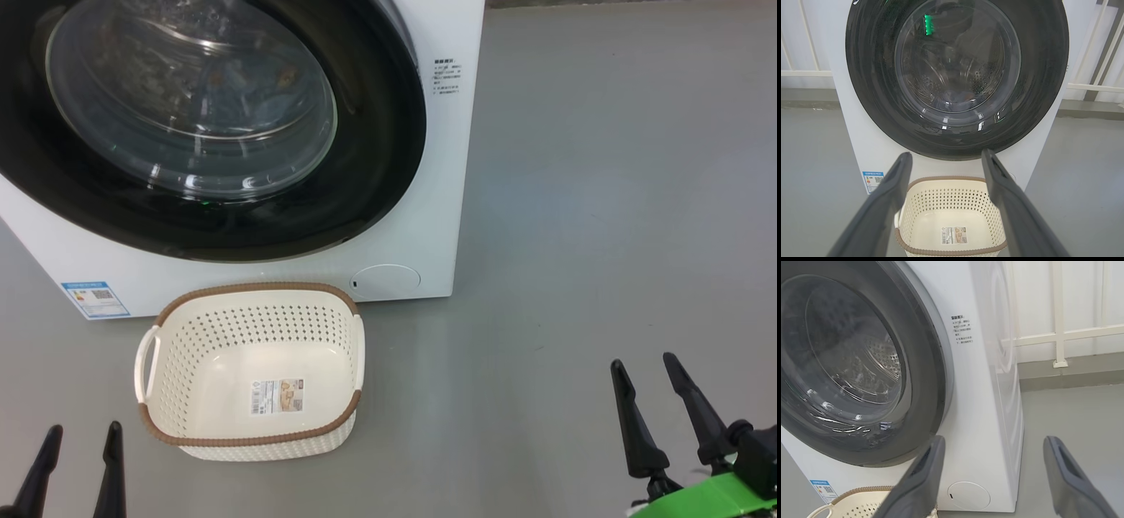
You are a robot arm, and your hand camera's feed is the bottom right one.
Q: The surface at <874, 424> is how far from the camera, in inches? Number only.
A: 20.9
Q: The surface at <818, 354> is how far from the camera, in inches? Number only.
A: 22.3
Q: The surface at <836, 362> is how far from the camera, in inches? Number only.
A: 21.9
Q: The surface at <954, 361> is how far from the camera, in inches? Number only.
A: 16.9
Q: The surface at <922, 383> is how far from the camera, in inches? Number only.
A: 16.8
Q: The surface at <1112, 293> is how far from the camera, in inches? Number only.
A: 37.6
